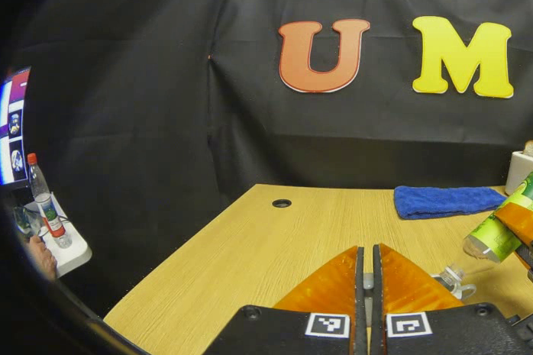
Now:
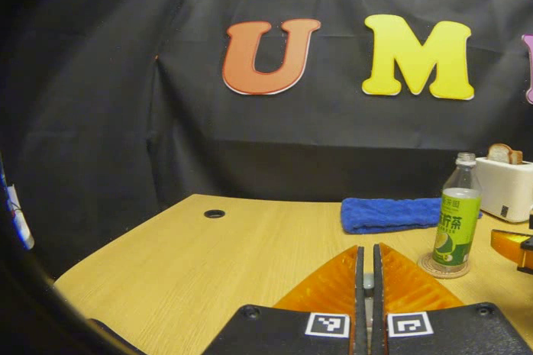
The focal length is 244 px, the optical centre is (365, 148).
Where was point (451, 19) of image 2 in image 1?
[493, 20]
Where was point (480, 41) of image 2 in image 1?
[519, 42]
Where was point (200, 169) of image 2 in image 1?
[262, 162]
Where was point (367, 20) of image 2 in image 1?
[415, 21]
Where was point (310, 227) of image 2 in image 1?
[369, 213]
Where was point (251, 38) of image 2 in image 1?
[304, 38]
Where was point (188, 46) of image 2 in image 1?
[240, 46]
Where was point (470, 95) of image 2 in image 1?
[510, 93]
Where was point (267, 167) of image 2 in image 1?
[327, 159]
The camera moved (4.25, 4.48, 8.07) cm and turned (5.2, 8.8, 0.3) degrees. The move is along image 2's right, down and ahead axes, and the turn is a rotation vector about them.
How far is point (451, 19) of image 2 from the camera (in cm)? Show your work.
Same point in image 1: (493, 20)
Lens distortion: too large to triangulate
Depth ~ 66.8 cm
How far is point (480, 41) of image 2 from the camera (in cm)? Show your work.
Same point in image 1: (519, 42)
Lens distortion: too large to triangulate
Depth ~ 66.9 cm
